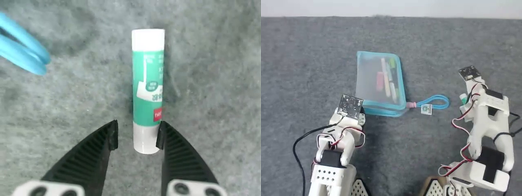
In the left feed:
<question>I'm about to grab the green-and-white plastic glue stick seen at x=149, y=81. How wide is it (inches)?</question>
<answer>0.8</answer>
<question>What size is the green-and-white plastic glue stick seen at x=149, y=81 along its longest edge (inches)?</question>
<answer>3.5</answer>
